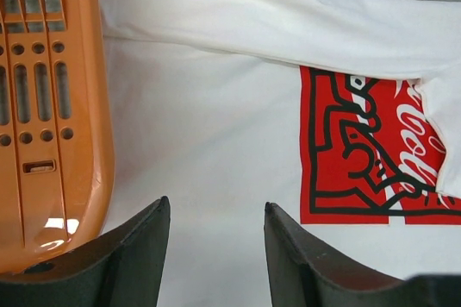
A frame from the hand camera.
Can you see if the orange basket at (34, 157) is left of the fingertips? yes
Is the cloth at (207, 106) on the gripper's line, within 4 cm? no
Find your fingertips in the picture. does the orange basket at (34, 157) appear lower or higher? higher
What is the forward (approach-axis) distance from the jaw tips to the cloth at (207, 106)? 17.8 cm
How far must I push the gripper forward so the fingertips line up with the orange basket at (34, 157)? 9.6 cm
